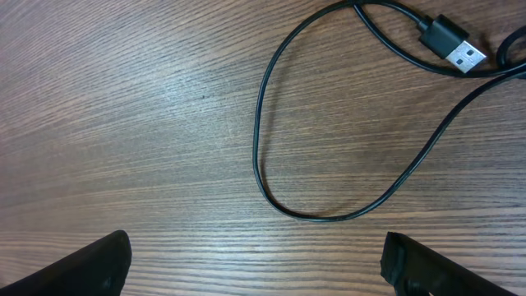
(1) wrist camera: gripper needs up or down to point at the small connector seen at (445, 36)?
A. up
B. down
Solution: A
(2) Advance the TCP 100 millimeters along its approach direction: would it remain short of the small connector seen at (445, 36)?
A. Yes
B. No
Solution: B
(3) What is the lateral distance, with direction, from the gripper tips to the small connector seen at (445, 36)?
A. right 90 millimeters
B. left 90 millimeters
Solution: A
